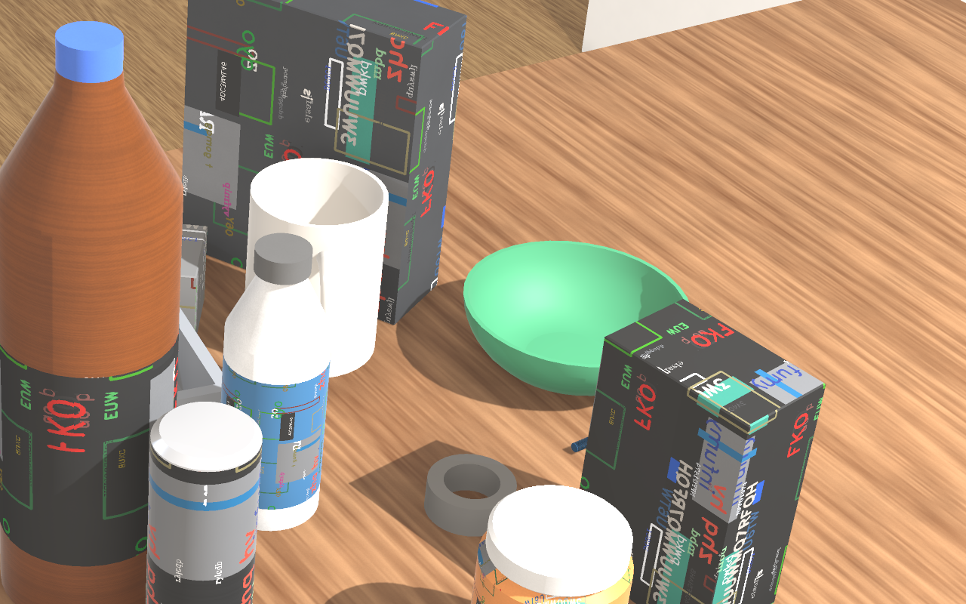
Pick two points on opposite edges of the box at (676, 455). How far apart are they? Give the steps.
Actual span ≈ 11.4 cm
Endpoints: (588, 434), (801, 485)
Span in pixels = √((801 - 588)² + (485 - 434)²) = 219 px
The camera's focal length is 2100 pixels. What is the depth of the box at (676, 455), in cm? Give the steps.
Depth = focal length · actual span / span in pixels = 2100 · 11.4 / 219 = 109.3 cm
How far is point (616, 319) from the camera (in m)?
1.344
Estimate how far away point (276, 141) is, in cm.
130.7
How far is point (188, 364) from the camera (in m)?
1.225
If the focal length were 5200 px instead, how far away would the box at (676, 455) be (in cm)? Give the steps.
Depth = focal length · actual span / span in pixels = 5200 · 11.4 / 219 = 270.7 cm
